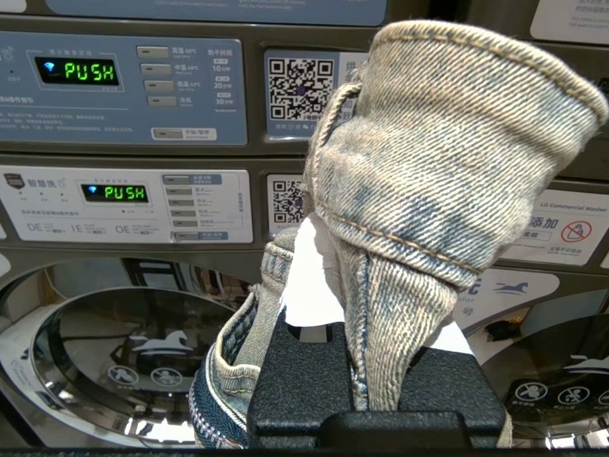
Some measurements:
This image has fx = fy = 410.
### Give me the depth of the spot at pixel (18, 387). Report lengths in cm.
72.5

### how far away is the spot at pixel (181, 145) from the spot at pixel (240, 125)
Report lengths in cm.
6.5

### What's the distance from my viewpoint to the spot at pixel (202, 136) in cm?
42.0

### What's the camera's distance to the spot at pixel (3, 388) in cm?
74.6

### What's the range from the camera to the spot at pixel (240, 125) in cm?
41.5

